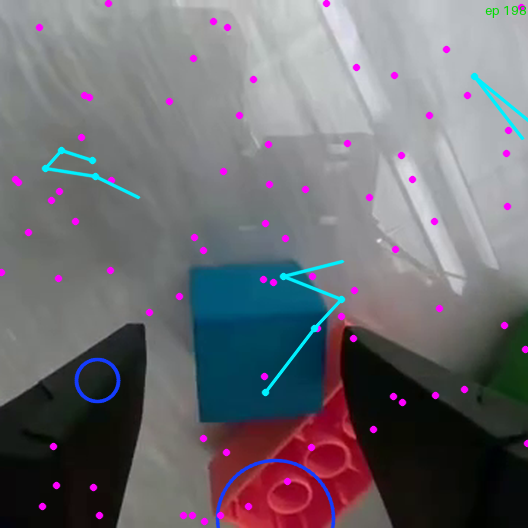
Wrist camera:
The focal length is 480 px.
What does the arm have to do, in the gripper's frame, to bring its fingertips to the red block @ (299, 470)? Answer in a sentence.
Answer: Relative to the gripper's fingertips, the red block @ (299, 470) is positioned 1.7 cm right, 4.6 cm down and 1.0 cm forward.
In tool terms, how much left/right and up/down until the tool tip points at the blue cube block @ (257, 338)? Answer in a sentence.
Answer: Lining the jaws up with the blue cube block @ (257, 338) requires a translation of 0.2 cm right and 0.3 cm up.
